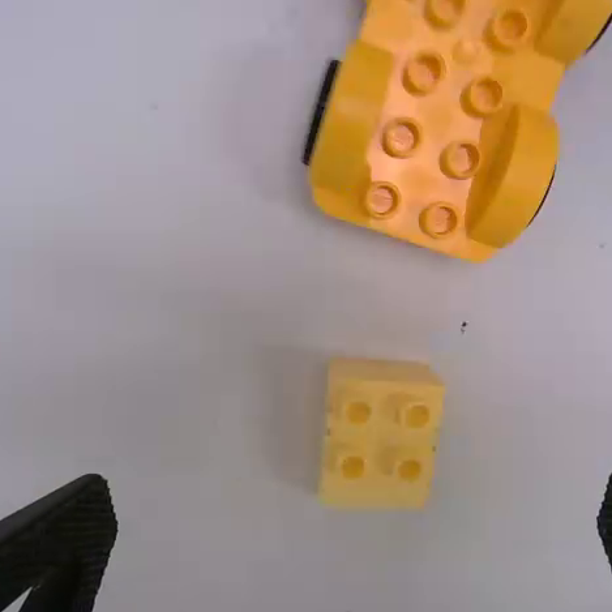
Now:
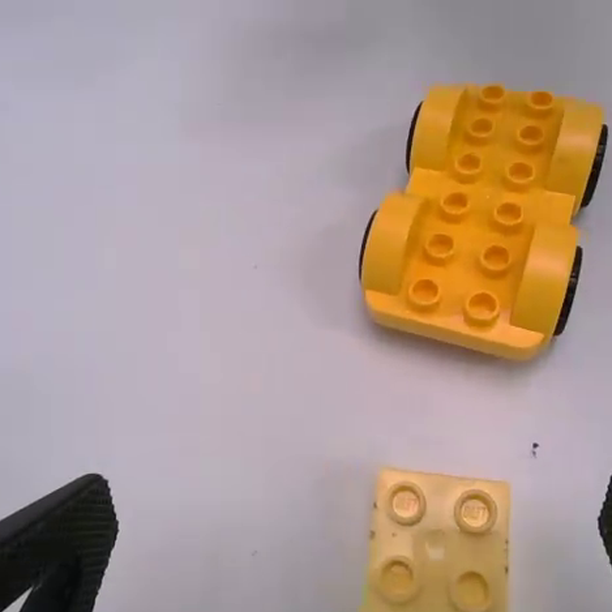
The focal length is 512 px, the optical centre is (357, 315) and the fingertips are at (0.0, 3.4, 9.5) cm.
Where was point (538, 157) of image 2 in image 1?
[537, 2]
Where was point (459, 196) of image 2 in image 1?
[431, 58]
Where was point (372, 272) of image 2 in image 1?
[325, 168]
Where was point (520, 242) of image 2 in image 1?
[494, 135]
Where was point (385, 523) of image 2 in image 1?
[340, 423]
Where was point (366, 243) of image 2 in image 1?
[319, 125]
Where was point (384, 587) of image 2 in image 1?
[340, 468]
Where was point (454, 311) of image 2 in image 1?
[411, 220]
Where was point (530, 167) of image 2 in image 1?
[525, 19]
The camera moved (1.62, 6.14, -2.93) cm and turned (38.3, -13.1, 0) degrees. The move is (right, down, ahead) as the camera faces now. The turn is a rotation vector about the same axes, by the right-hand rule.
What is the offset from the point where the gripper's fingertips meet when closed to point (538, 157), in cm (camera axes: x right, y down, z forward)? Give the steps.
Same point in image 1: (537, 2)
Lens distortion: small
Corrected for the turn = (537, 2) rotated by (-38.3, 13.1, 0) degrees = (645, 367)
Parallax in y = 367 − 157 = 210 px
Pixels from centre = 367 − 315 = 52 px
Depth = (focal length × move down − pixels from centre × move ahead) ÷ parallax = (512 × 6.14 − 52 × (-2.93)) ÷ 210 = (3143.68 − (-152.36)) ÷ 210 = 3296.04 ÷ 210 = 15.7 cm
Right of the camera = (x − centre x) × depth ÷ focal length = (538 − 357) × 15.7 ÷ 512 = 5.6 cm
Down from the camera = (y − centre y) × depth ÷ focal length = (157 − 315) × 15.7 ÷ 512 = -4.8 cm
Offset = (right, down, depth) − fingertips = (5.6, -4.8, 15.7) − (0.0, 3.4, 9.5) = (5.6, -8.2, 6.2) cm
Between the fingers? no
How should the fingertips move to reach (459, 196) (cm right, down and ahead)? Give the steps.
Same point in image 1: (431, 58)
Lens distortion: small
Corrected for the turn = (431, 58) rotated by (-38.3, 13.1, 0) degrees = (548, 418)
Parallax in y = 418 − 196 = 222 px
Pixels from centre = 418 − 315 = 103 px
Depth = (focal length × move down − pixels from centre × move ahead) ÷ parallax = (512 × 6.14 − 103 × (-2.93)) ÷ 222 = (3143.68 − (-301.79)) ÷ 222 = 3445.47 ÷ 222 = 15.5 cm
Right of the camera = (x − centre x) × depth ÷ focal length = (459 − 357) × 15.5 ÷ 512 = 3.1 cm
Down from the camera = (y − centre y) × depth ÷ focal length = (196 − 315) × 15.5 ÷ 512 = -3.6 cm
Offset = (right, down, depth) − fingertips = (3.1, -3.6, 15.5) − (0.0, 3.4, 9.5) = (3.1, -7.0, 6.0) cm
Between the fingers? no
